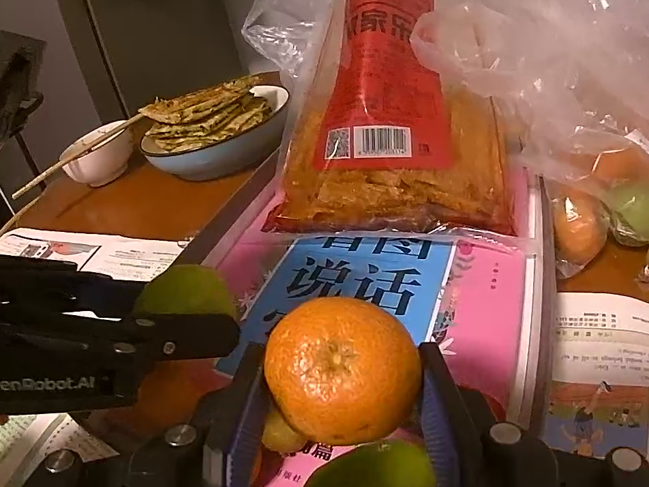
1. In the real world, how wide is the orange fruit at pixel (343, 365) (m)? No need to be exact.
~0.04 m
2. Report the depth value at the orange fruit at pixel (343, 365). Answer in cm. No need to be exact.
~9 cm
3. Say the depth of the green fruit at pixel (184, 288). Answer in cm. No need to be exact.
~18 cm
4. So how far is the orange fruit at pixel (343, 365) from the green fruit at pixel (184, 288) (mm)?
~107 mm
